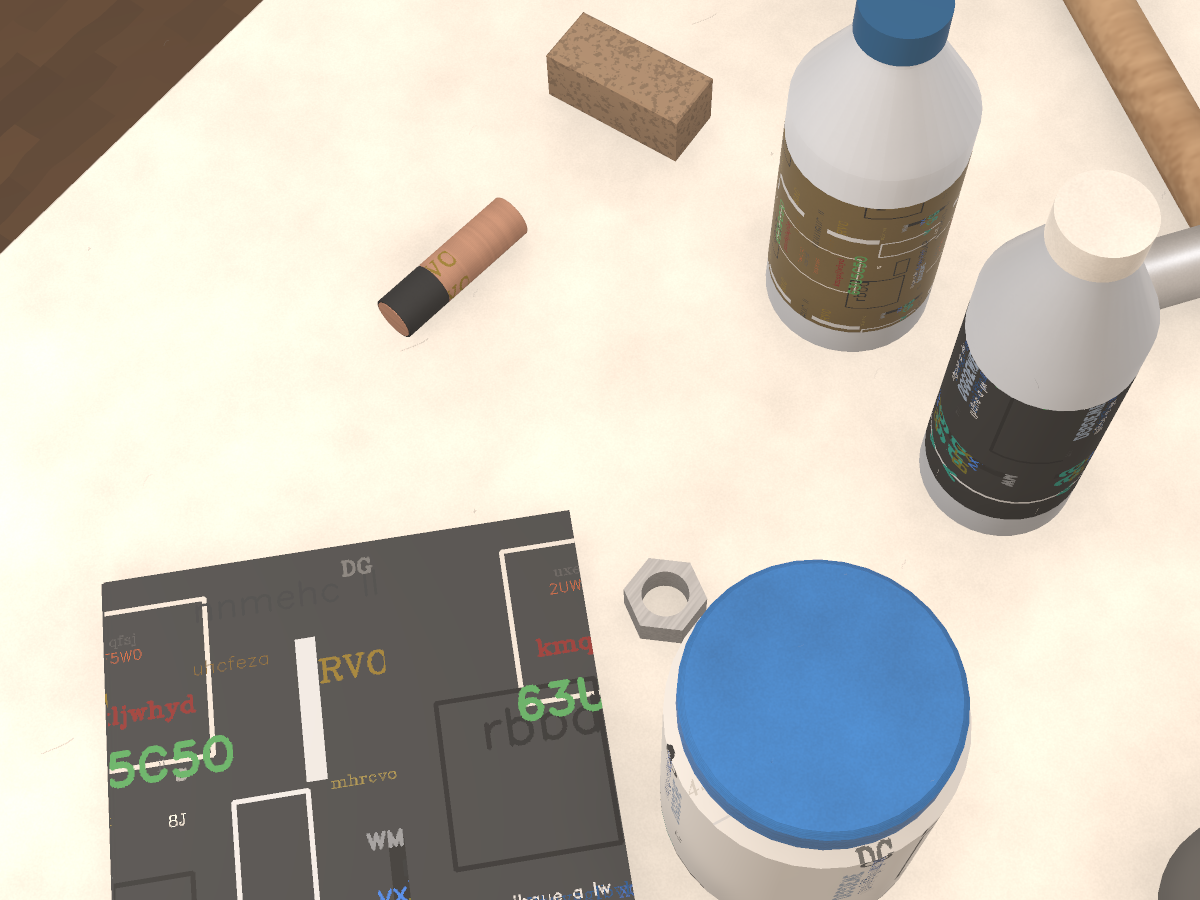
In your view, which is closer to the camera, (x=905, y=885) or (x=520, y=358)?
(x=905, y=885)

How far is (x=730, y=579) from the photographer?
60.8 cm

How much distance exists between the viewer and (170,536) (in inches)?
24.43

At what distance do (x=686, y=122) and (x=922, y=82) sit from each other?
0.526ft

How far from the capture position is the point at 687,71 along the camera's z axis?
677mm

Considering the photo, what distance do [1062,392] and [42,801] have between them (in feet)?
1.200

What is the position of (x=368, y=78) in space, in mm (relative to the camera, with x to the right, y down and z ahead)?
(-98, -157, 712)

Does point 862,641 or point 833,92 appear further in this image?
point 833,92

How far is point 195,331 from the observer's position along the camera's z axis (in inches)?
25.94

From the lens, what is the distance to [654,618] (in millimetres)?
588

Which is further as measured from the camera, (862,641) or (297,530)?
(297,530)

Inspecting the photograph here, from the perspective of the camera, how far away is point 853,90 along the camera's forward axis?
0.536 m

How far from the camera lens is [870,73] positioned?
530mm

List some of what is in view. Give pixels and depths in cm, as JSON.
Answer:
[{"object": "jar", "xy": [811, 734], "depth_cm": 46.8}, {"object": "bottle", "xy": [870, 175], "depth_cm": 54.7}]

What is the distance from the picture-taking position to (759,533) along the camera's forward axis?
0.616 m

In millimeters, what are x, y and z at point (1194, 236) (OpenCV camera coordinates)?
(225, -81, 638)

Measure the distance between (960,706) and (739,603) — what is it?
6.8 cm

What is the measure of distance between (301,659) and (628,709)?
11.5 cm
